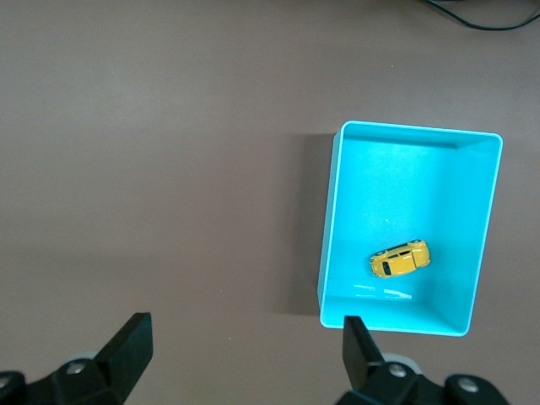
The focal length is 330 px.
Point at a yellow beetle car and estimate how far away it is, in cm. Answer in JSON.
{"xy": [398, 261], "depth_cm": 56.8}
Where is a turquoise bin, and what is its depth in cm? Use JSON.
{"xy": [407, 183], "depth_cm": 58.3}
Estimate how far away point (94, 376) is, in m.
0.10
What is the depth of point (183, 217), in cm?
59.2
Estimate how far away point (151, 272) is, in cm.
60.7
